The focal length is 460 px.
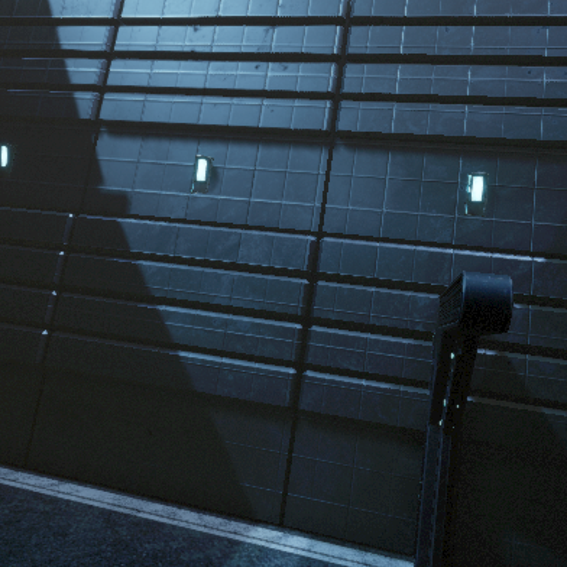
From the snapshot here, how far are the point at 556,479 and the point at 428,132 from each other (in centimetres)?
715

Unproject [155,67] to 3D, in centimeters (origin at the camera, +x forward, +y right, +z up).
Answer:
(1134, -313, 538)

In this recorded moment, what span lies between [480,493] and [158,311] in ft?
24.6

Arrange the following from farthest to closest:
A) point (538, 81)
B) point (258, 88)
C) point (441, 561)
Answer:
point (258, 88), point (538, 81), point (441, 561)

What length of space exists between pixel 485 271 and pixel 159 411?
7.47 metres

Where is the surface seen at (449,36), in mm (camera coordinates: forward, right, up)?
(9653, 3655, 5434)

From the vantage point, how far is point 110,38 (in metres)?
11.8

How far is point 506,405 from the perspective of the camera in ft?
28.2

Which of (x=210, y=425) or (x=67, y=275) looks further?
(x=67, y=275)

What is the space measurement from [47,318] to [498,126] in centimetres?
1093

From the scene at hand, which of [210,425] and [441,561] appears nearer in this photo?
[441,561]

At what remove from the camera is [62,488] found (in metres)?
10.3

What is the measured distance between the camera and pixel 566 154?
9001 mm

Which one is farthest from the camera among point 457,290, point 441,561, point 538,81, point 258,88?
point 258,88

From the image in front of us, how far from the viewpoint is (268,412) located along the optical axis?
9.87m

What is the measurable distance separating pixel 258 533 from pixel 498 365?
5.60 m

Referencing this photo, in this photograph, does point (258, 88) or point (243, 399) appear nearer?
point (243, 399)

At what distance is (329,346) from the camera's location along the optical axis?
31.2ft

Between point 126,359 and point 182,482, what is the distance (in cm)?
287

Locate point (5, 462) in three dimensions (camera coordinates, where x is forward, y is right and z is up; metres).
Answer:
(11.39, -6.40, -4.08)

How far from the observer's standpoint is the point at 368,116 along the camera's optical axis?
32.4 feet

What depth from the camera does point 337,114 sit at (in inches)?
399

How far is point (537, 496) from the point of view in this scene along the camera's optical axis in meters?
8.48
